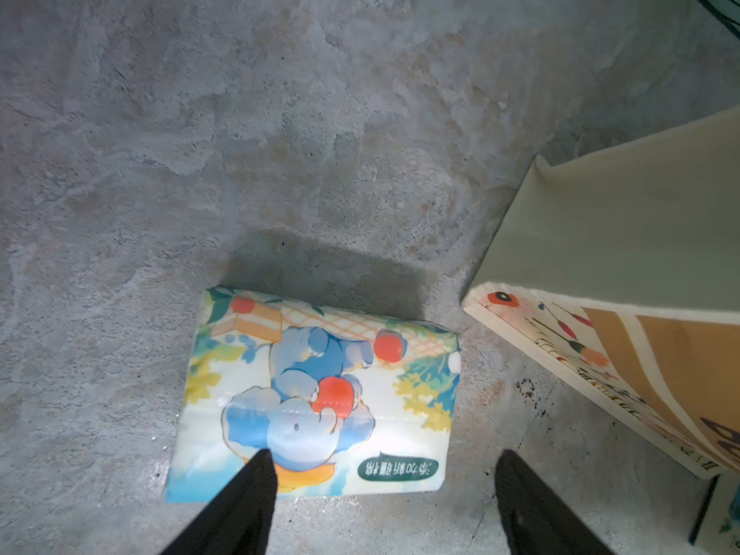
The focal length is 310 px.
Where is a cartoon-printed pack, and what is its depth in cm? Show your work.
Position in the image: (331, 386)
Opposite edges: (184, 392), (449, 437)
Apparent span = sqrt((449 - 184)**2 + (437 - 392)**2) = 269 px
True span ~ 13.5 cm
Distance = focal length * true span / apparent span = 310 * 13.5 / 269 = 15.6 cm
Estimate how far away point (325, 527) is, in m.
0.211
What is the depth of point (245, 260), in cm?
19.3
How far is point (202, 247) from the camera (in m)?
0.186
